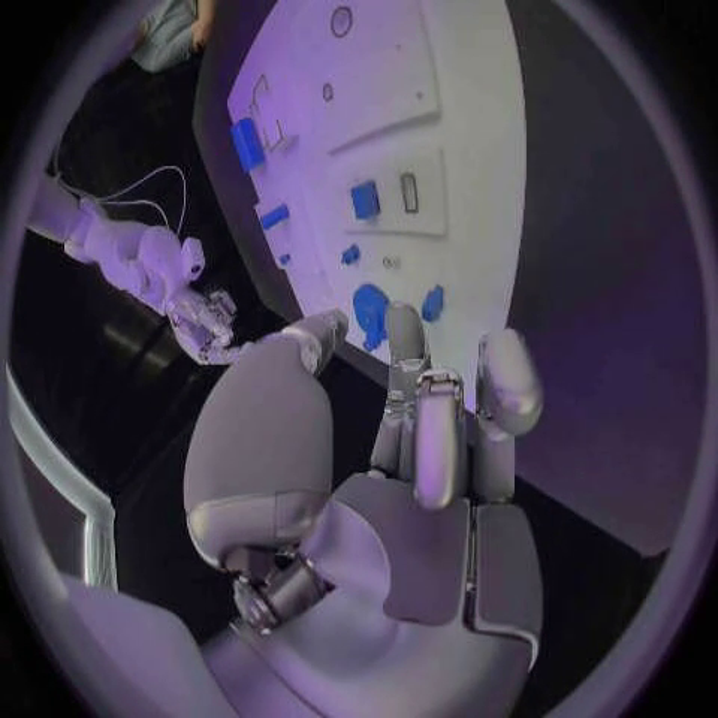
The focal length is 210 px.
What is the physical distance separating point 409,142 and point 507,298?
11.4cm

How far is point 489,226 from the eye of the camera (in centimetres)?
10.7

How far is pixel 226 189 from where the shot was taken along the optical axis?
35.5 centimetres

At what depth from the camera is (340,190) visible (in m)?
0.168

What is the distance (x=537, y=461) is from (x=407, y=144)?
29.6 centimetres

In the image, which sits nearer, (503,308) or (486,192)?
(486,192)

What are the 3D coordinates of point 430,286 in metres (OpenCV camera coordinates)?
(0.061, -0.053, 0.173)

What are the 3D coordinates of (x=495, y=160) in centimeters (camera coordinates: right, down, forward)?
(7.8, -9.3, 8.1)

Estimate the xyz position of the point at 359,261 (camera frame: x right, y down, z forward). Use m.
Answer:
(-0.003, -0.087, 0.216)

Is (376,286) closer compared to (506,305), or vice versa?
(506,305)

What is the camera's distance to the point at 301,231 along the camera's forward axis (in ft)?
0.815

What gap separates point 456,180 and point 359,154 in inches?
3.22

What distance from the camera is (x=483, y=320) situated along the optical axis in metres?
0.151

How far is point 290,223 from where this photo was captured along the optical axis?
253mm

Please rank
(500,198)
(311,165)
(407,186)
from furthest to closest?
(311,165) > (407,186) > (500,198)

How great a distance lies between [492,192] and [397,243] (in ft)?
0.296

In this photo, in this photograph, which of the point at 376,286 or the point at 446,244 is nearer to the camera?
the point at 446,244

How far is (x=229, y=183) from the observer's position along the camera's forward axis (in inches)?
12.90

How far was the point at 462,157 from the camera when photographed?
0.304 feet

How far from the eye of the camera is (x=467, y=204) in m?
0.109

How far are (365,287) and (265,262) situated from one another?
0.344m

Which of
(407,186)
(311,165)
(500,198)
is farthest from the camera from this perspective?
(311,165)

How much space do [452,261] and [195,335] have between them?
0.363m
